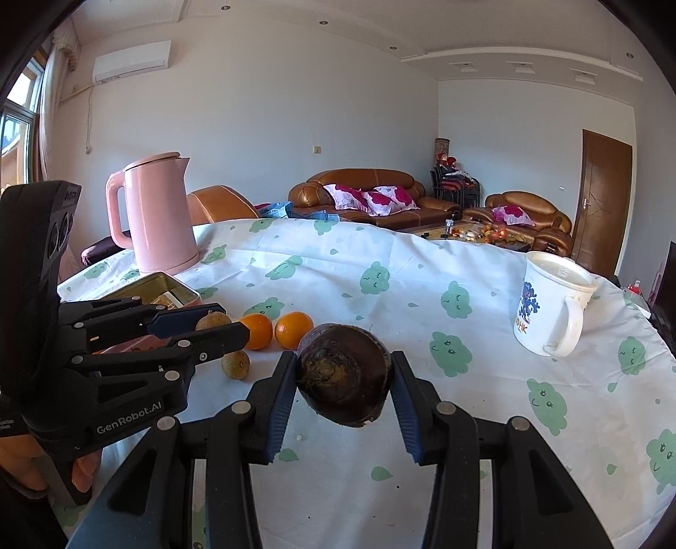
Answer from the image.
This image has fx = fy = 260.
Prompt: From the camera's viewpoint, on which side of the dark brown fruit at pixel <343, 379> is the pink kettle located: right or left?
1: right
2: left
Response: 2: left

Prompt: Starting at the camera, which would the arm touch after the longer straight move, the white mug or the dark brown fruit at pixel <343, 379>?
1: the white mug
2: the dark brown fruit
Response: 1: the white mug

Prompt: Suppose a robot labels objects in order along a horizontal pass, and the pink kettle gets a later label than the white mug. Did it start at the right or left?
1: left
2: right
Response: 2: right

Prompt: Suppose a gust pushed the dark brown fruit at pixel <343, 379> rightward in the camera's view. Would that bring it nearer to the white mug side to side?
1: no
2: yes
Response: 2: yes

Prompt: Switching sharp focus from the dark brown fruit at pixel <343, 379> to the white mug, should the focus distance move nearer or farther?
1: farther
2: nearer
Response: 1: farther

